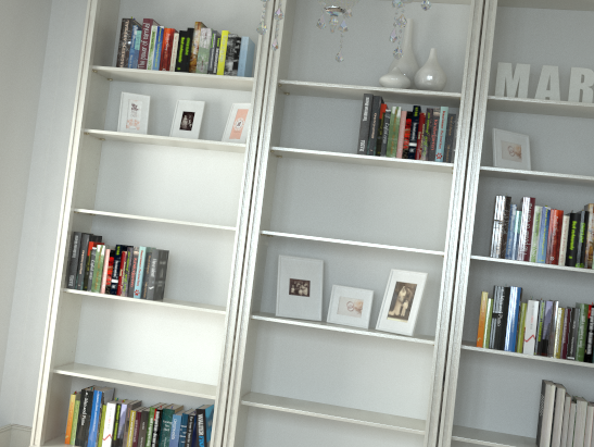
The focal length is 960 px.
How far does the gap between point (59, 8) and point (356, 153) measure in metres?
1.84

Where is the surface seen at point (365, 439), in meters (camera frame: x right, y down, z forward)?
(0.33, 1.06, 4.85)

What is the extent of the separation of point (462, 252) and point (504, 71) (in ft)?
2.92

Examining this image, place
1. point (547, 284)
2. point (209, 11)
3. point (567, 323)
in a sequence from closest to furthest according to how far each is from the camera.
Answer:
point (567, 323) < point (547, 284) < point (209, 11)

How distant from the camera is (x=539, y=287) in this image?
15.6 feet

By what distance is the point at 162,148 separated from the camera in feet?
16.7

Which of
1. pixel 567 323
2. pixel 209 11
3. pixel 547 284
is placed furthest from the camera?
pixel 209 11

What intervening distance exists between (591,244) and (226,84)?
6.19 feet

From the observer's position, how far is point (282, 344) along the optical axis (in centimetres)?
494

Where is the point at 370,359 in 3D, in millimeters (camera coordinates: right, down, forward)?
(360, 670, 4867)

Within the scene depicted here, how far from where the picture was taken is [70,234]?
15.7ft

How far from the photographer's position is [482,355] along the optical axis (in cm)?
478

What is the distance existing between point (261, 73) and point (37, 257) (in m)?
1.63

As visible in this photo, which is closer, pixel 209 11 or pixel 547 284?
pixel 547 284

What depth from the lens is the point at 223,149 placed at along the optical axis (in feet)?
16.2

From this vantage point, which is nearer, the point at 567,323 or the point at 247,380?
the point at 567,323

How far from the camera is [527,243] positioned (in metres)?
4.49

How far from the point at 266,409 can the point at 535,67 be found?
84.7 inches

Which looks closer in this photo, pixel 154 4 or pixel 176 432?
pixel 176 432

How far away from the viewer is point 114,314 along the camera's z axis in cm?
508

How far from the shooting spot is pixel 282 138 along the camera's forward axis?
498 cm

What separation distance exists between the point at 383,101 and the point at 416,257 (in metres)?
0.78

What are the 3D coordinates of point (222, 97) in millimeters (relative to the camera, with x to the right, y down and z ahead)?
(-395, -664, 5046)
